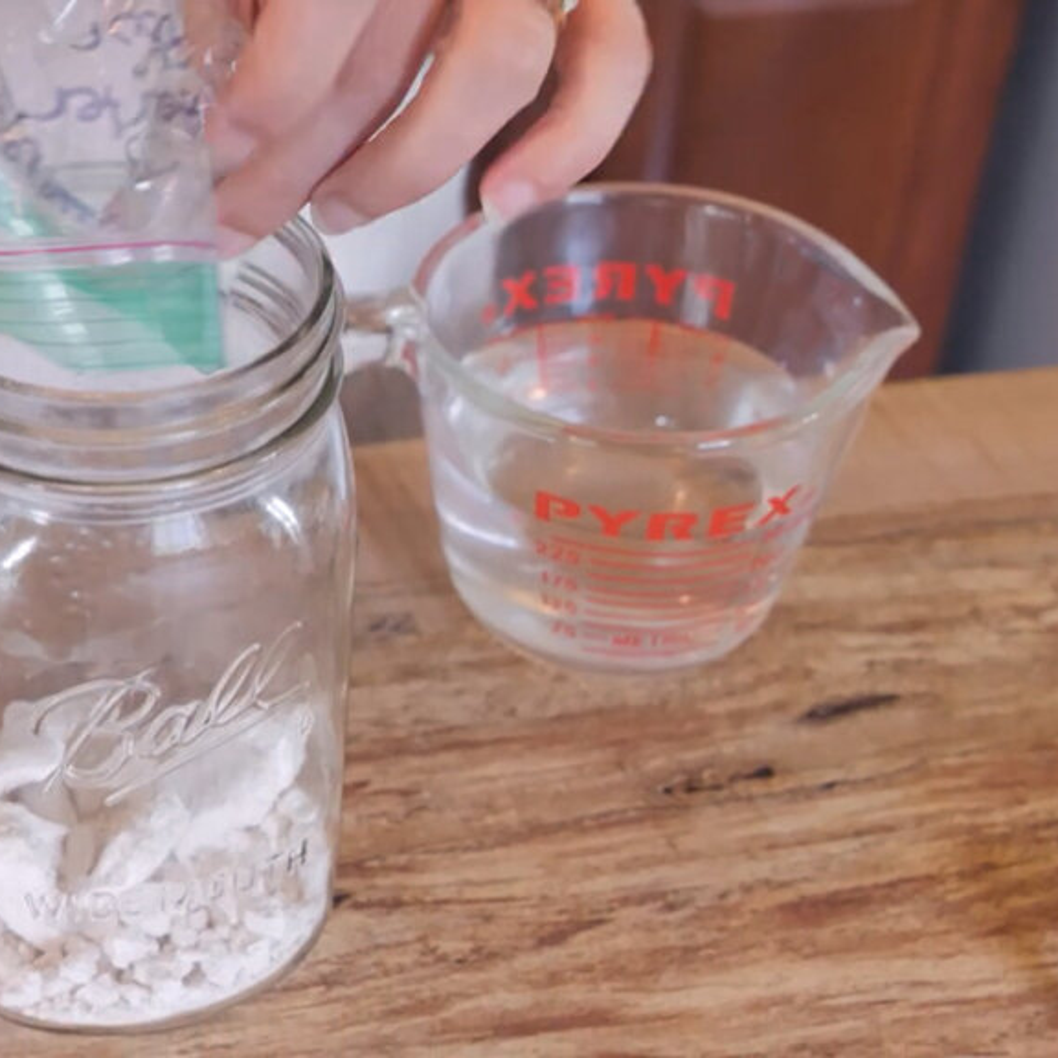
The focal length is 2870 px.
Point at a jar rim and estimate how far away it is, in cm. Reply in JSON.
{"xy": [129, 414], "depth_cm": 54.7}
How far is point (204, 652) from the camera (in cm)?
60.6
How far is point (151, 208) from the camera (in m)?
0.550
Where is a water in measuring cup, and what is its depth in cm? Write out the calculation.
Position in the image: (616, 506)
Endpoints: (432, 445), (798, 539)
Apparent size = √((798 − 432)² + (539 − 445)²) = 378 px
True size ≈ 9.2 cm
Depth = focal length × true size / apparent size = 2870 × 9.2 / 378 = 69.9 cm
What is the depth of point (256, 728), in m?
0.604
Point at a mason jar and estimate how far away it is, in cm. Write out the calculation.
Position in the image: (123, 658)
Endpoints: (101, 1025), (237, 261)
Apparent size = √((237 − 101)² + (1025 − 261)²) = 776 px
True size ≈ 16.2 cm
Depth = focal length × true size / apparent size = 2870 × 16.2 / 776 = 59.9 cm
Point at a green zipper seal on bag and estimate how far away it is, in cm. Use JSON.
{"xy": [28, 294], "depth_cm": 54.1}
